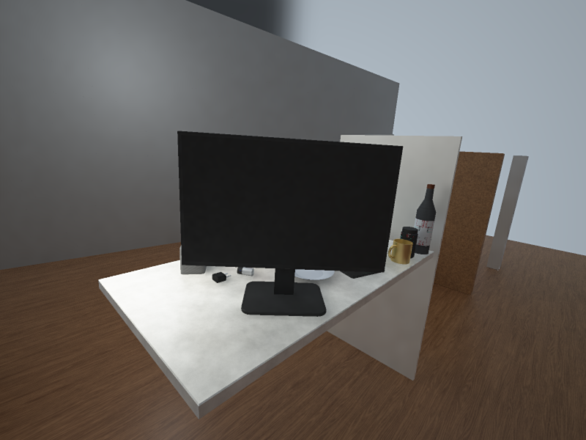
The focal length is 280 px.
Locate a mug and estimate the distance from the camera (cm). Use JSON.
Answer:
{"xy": [401, 251], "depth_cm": 109.2}

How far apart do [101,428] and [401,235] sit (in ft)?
4.715

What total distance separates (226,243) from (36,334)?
1690 mm

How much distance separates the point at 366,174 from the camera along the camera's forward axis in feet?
2.335

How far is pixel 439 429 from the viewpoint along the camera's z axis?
47.77 inches

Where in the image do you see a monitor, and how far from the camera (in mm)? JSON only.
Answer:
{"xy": [285, 211], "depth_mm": 724}

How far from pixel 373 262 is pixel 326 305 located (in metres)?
0.175

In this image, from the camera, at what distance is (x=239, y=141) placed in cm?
67.7

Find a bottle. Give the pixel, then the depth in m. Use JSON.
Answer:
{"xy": [425, 221], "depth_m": 1.197}

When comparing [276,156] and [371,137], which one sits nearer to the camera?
[276,156]

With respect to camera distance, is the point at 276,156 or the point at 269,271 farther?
the point at 269,271

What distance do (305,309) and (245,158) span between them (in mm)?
408

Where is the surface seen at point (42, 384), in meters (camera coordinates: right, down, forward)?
(-1.161, 0.761, 1.305)

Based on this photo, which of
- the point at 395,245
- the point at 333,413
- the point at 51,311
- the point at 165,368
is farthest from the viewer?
the point at 51,311

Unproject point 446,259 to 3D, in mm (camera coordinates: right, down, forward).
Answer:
(1383, 353, 2542)

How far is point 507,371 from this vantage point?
1579mm

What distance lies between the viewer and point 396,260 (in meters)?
1.108

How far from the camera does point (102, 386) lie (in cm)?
131.8

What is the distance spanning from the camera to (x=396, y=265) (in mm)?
1089

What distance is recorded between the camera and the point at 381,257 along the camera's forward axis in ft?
2.521
